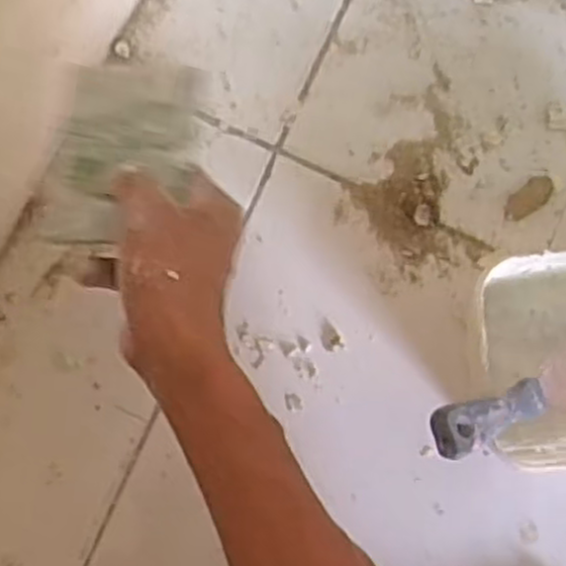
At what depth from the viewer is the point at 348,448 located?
553 mm

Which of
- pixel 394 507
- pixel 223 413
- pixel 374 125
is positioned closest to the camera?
pixel 223 413

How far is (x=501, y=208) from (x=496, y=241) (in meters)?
0.026

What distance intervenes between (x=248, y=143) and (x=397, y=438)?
0.237 metres

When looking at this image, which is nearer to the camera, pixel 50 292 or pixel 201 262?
pixel 201 262

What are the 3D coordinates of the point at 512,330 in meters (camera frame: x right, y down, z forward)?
(0.167, 0.034, 0.565)

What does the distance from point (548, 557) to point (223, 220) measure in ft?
1.120

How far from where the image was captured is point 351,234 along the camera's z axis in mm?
584

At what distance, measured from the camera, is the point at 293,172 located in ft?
1.952

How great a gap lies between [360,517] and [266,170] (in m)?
0.257

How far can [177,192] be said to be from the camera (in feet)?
1.442

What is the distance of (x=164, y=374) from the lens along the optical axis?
392 mm

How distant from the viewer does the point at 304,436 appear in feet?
1.829

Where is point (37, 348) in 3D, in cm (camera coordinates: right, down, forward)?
(-16.8, 4.8, 58.3)

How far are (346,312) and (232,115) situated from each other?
0.163 meters

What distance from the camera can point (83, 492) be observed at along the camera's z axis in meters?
0.565

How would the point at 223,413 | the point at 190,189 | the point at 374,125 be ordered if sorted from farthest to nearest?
1. the point at 374,125
2. the point at 190,189
3. the point at 223,413

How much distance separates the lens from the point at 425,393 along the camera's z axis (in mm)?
559

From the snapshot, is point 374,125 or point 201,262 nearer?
point 201,262

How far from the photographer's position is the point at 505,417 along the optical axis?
0.452 meters

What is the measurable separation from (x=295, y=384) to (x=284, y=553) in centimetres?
21.7

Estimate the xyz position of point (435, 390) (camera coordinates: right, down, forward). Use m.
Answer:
(0.110, 0.077, 0.560)

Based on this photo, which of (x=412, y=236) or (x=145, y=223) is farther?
(x=412, y=236)
